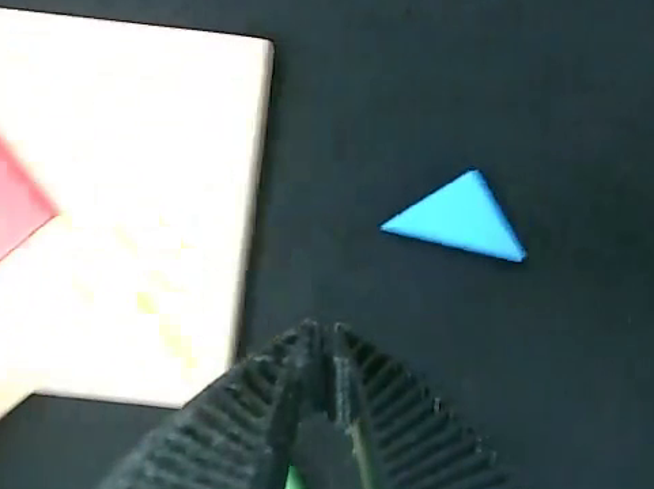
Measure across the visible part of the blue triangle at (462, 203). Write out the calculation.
True size: about 2.6 cm
Opposite edges: (452, 248), (470, 170)
Size in pixels = sqrt((470 - 452)^2 + (248 - 170)^2) = 80 px
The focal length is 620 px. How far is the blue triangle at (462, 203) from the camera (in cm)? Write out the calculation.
Distance = focal length * true size / size in pixels = 620 * 2.6 / 80 = 20.1 cm
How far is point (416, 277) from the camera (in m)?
0.214
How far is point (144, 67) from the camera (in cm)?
20.5
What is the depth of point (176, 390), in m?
0.217
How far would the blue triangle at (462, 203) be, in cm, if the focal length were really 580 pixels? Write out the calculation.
Distance = focal length * true size / size in pixels = 580 * 2.6 / 80 = 18.9 cm
